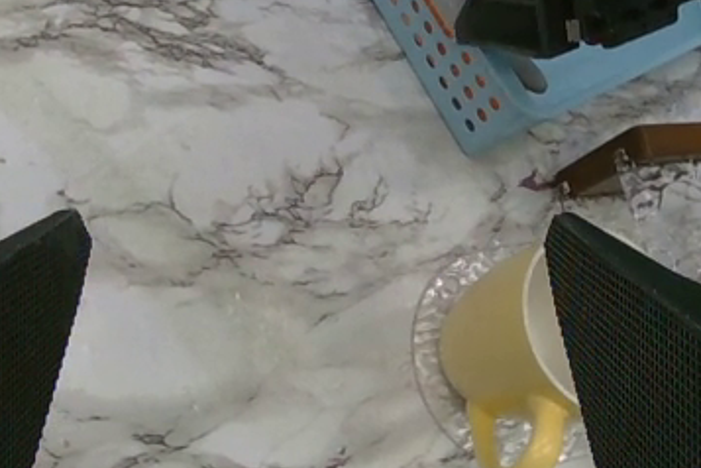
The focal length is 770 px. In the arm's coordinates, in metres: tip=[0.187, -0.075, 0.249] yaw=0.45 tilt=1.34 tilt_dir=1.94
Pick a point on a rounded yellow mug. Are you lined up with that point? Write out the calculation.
Rounded yellow mug: at (501, 341)
Going straight down, the gripper lands at: (159, 390)
Gap right in the image ≈ 0.132 m
Gap up in the image ≈ 0.015 m
Image right, in the arm's axes = (cos(yaw), sin(yaw)) = (cos(0.45), sin(0.45)) = (0.900, 0.435)
Image up, in the arm's axes = (-sin(yaw), cos(yaw)) = (-0.435, 0.900)
Move = gap right * image right + gap up * image up = 0.132 * (0.900, 0.435) + 0.015 * (-0.435, 0.900) = (0.112, 0.071) m
New position = tip + move = (0.187, -0.075) + (0.112, 0.071) = (0.299, -0.004) m
Length of the move = sqrt(0.112^2 + 0.071^2) = 0.133 m
Lined up (within 0.02 m)? 0.133 >= 0.02, so no
